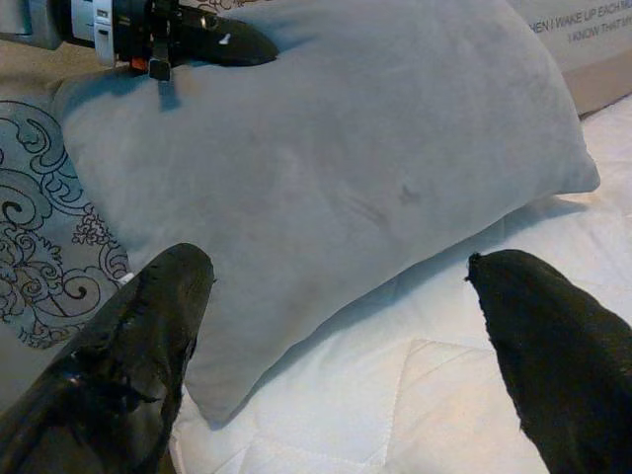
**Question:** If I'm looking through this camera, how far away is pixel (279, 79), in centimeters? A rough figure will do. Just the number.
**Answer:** 25

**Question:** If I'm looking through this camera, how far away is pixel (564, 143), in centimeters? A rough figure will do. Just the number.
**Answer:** 31

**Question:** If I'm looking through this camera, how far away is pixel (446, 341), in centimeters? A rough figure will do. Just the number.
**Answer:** 27

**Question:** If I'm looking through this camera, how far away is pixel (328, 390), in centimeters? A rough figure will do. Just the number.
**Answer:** 26

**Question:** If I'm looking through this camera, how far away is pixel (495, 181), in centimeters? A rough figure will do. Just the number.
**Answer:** 28

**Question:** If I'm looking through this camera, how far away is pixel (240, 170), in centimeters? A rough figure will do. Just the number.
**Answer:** 23

